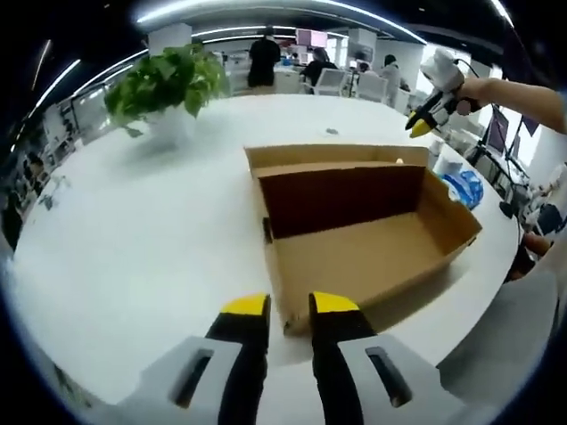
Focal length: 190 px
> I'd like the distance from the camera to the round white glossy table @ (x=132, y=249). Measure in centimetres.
The round white glossy table @ (x=132, y=249) has a depth from the camera of 22.9 centimetres.
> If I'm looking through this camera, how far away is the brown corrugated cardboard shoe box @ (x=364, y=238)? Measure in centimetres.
The estimated depth of the brown corrugated cardboard shoe box @ (x=364, y=238) from the camera is 25.7 centimetres.
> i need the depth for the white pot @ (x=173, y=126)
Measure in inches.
The depth of the white pot @ (x=173, y=126) is 16.3 inches.
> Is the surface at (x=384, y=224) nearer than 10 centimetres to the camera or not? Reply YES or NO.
NO
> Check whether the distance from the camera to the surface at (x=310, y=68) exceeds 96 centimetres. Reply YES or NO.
YES
